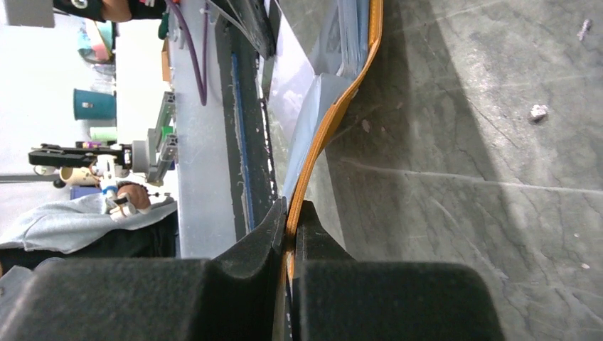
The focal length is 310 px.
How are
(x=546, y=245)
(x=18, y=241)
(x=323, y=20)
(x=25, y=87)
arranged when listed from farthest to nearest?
(x=25, y=87)
(x=18, y=241)
(x=323, y=20)
(x=546, y=245)

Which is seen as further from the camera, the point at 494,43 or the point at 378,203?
the point at 378,203

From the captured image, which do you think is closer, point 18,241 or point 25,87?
point 18,241

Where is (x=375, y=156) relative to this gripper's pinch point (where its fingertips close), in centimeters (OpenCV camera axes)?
(4.7, -2.6, 4.0)

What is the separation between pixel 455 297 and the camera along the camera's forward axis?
31 millimetres

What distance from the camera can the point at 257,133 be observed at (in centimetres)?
34.2

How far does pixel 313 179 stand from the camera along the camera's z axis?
0.248 m

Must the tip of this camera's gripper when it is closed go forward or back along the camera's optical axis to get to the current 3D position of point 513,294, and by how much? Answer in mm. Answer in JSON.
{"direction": "back", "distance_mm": 26}

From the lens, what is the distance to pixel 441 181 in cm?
15.1

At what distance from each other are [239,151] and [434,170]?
0.893 feet

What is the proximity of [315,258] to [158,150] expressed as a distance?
1.036 m

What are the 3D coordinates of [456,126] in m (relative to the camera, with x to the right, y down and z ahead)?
(0.070, -0.020, 0.144)

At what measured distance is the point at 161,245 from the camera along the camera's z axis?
1.061 metres

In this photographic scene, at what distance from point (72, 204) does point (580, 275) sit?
118.6 centimetres

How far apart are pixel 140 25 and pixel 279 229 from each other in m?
3.374

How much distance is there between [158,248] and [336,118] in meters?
1.100

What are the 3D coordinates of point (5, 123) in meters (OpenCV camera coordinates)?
(-2.238, -0.340, 2.266)

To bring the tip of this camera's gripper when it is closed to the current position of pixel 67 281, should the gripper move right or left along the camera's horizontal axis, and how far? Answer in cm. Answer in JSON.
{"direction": "left", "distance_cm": 1.9}

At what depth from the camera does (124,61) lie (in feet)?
8.685

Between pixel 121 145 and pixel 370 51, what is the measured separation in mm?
1066

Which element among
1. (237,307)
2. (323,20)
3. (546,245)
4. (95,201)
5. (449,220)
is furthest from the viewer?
(95,201)

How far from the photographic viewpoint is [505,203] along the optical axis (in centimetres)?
12.6

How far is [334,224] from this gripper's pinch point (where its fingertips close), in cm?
8.3

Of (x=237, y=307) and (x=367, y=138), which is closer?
(x=237, y=307)

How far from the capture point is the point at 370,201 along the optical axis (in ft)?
0.632

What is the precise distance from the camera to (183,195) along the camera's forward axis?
70.0 centimetres

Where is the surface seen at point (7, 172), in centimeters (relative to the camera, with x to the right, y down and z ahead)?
(-215.3, 2.8, 219.6)
